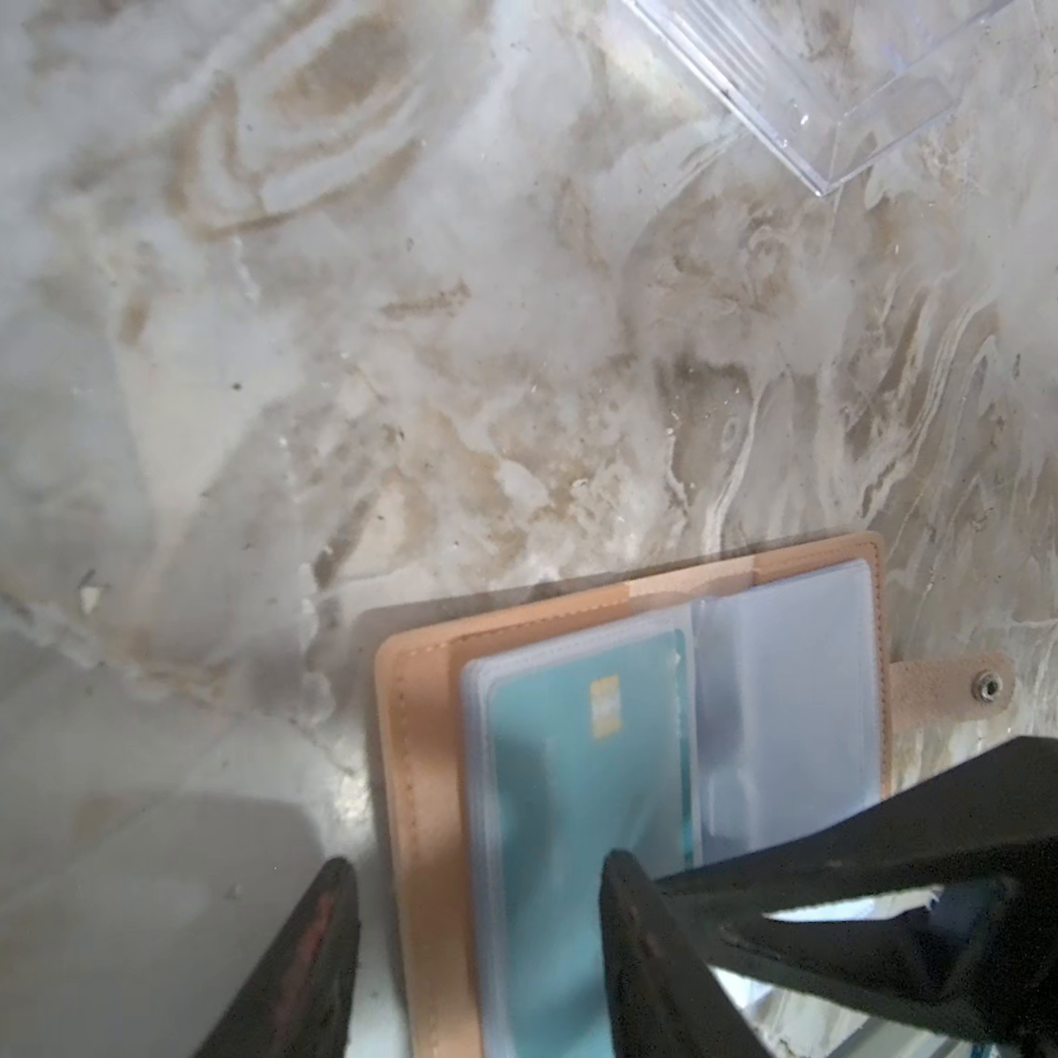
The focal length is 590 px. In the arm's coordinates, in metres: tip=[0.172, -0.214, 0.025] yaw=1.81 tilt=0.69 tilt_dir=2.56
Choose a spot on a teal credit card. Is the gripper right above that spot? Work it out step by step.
Teal credit card: at (580, 733)
Going straight down, the gripper lands at: (437, 865)
Gap right in the image ≈ 0.029 m
Gap up in the image ≈ 0.019 m
Image right, in the arm's axes = (cos(yaw), sin(yaw)) = (cos(1.81), sin(1.81)) = (-0.237, 0.972)
Image up, in the arm's axes = (-sin(yaw), cos(yaw)) = (-0.972, -0.237)
Move = gap right × image right + gap up × image up = 0.029 × (-0.237, 0.972) + 0.019 × (-0.972, -0.237) = (-0.025, 0.024) m
New position = tip + move = (0.172, -0.214) + (-0.025, 0.024) = (0.147, -0.190) m
Length of the move = √((-0.025)² + 0.024²) = 0.035 m
Lined up (within 0.02 m)? 0.035 ≥ 0.02, so no
